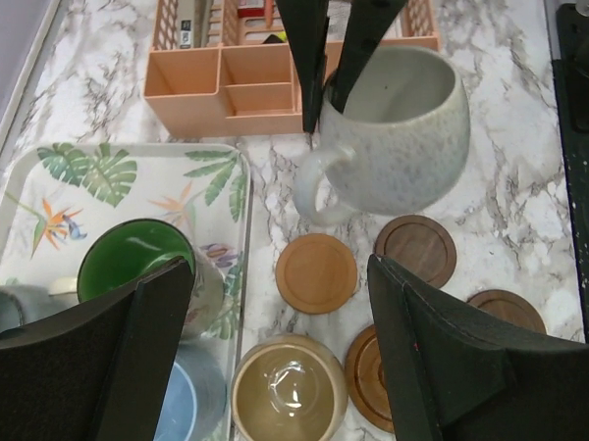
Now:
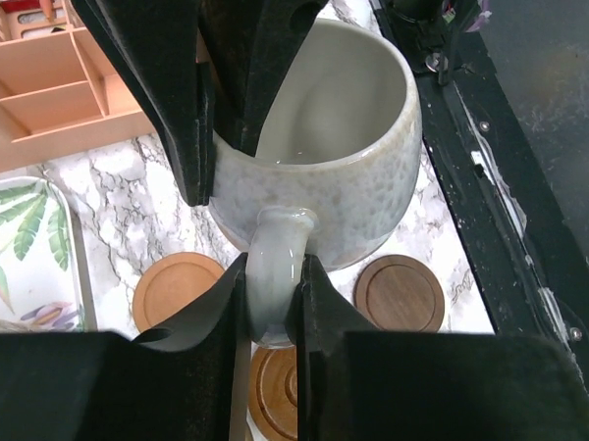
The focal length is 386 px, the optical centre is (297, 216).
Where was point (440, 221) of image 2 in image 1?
[563, 275]
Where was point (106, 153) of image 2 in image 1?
[284, 140]
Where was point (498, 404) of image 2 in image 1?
on the gripper
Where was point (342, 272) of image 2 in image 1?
[453, 292]
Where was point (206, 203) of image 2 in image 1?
moved
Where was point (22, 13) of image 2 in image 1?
[249, 18]
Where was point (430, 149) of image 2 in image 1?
[573, 205]
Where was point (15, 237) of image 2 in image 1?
[207, 188]
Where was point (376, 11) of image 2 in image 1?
[554, 61]
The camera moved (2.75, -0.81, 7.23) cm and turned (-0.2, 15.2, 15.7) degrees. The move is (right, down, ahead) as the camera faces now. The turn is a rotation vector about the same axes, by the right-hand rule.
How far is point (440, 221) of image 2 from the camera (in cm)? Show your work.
In image 1: (563, 275)
Lens distortion: small
Without the rotation = (563, 275) rotated by (0.2, -15.2, -15.7) degrees = (438, 214)
Disparity in y = 214 - 221 = -7 px, too small to triangulate
Depth by eye ~ 40.6 cm
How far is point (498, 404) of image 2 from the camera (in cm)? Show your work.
In image 1: it moves with the camera, so can't triangulate
Depth by eye ~ 3.0 cm
